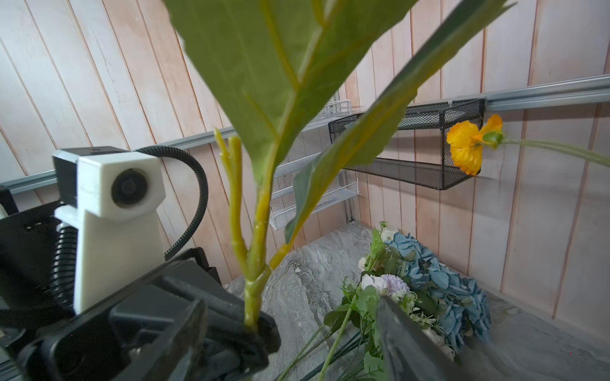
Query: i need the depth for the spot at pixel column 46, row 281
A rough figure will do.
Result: 6 inches
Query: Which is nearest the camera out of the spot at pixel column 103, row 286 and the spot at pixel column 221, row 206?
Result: the spot at pixel column 103, row 286
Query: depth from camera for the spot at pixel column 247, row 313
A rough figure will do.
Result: 4 inches
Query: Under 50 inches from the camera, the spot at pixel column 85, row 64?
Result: yes
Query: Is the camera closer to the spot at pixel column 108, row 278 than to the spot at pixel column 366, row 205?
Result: yes
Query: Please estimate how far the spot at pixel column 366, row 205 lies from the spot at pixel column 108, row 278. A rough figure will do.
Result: 31 inches
